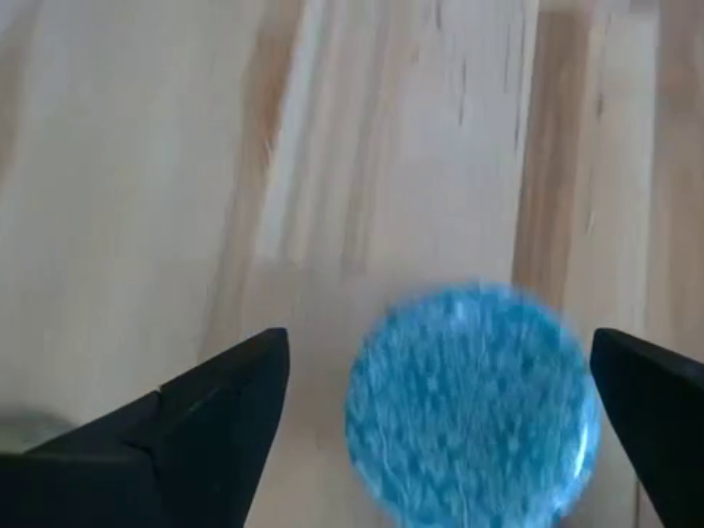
<question>How far should you strafe to line up with the blue patterned round holder at (473, 404)?</question>
<answer>right by 0.006 m</answer>
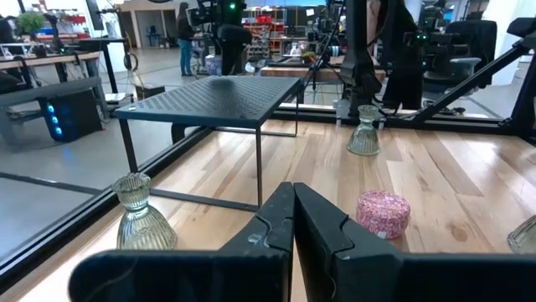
<question>How far should you strafe to line up with the mauve patterned holder at (383, 210)?
[a] right by 0.124 m
[b] left by 0.124 m</question>
<answer>a</answer>
